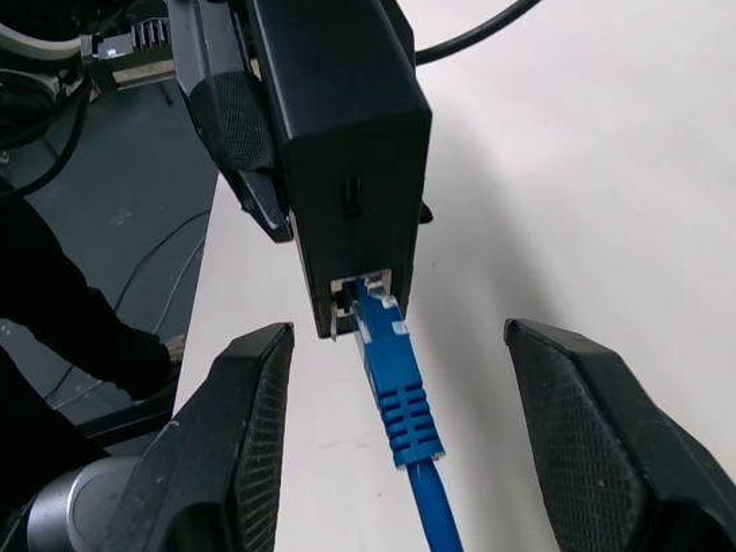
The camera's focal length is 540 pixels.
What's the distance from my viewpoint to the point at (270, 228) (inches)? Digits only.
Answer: 4.0
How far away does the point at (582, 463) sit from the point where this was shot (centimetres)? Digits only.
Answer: 7.1
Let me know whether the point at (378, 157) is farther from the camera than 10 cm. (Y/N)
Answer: N
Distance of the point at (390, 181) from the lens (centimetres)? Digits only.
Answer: 8.8
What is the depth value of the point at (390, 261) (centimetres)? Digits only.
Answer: 10.5
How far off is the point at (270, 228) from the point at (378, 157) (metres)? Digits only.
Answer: 0.028
